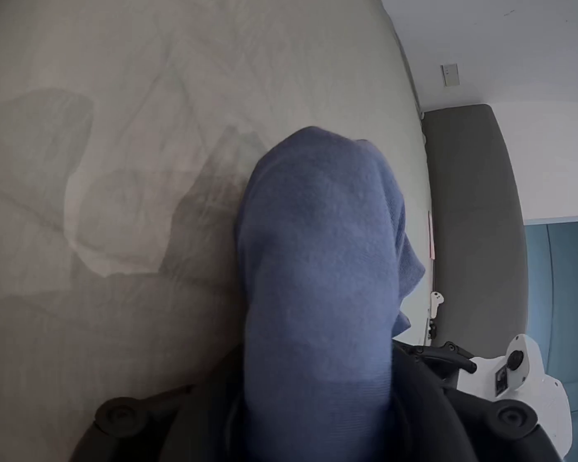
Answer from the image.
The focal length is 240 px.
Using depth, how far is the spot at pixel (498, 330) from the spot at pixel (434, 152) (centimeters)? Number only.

102.0

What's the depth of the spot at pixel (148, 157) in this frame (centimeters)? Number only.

7.3

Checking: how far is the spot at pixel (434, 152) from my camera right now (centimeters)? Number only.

113.5

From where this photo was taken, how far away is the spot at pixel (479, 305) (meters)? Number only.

0.794

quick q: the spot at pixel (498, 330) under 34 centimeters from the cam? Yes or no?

No.

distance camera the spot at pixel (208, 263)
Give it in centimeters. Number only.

9.4

